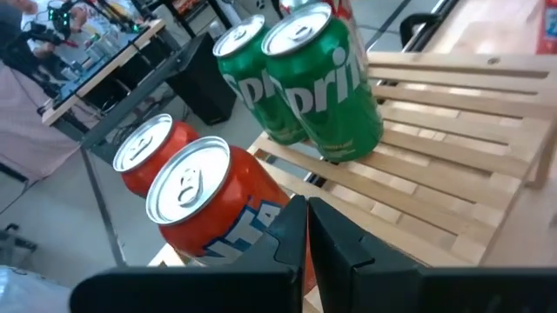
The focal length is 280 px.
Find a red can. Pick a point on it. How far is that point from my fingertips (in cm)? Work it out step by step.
Where the fingertips would meet: pixel (307, 208), depth ≈ 11.0 cm
Red can: pixel (163, 135), depth ≈ 19.2 cm
Forward = object depth - fingertip depth = 19.2 - 11.0 = 8.2 cm
Right of the fingertips ≈ -9.1 cm
Down from the fingertips ≈ -3.5 cm
Total distance = sqrt(forward^2 + right^2 + down^2) = sqrt(8.2^2 + (-9.1)^2 + (-3.5)^2) = 12.7 cm
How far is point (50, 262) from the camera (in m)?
2.424
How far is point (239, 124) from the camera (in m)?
2.283
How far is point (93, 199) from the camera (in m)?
2.761
